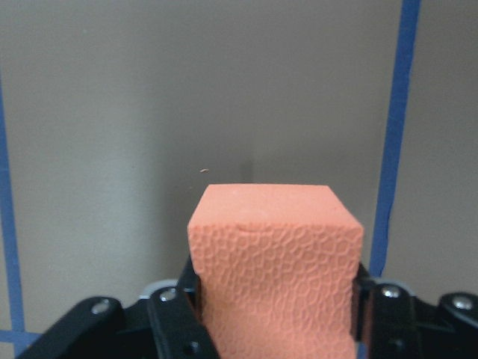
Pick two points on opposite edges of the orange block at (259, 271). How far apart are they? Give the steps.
True span ≈ 5.7 cm
Endpoints: (196, 271), (355, 271)
Span in the image = 355 − 196 = 159 px
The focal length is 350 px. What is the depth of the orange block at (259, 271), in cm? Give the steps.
Distance = focal length × true span / span in the image = 350 × 5.7 / 159 = 12.5 cm
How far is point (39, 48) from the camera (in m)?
0.20
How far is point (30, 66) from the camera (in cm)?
20.0
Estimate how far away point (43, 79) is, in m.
0.20
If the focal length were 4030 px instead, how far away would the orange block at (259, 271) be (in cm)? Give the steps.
Distance = focal length × true span / span in the image = 4030 × 5.7 / 159 = 144.5 cm
